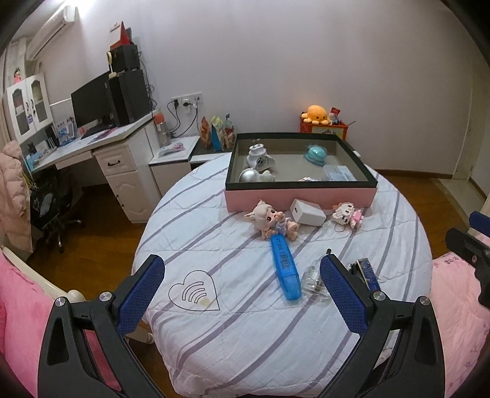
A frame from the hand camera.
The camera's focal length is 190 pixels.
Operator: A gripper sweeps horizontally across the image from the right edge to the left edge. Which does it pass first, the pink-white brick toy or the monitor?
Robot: the pink-white brick toy
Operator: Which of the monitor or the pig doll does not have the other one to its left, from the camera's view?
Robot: the monitor
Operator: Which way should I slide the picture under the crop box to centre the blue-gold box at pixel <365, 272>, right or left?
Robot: left
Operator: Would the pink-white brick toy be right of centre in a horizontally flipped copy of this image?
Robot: no
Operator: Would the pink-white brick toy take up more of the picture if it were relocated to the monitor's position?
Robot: no
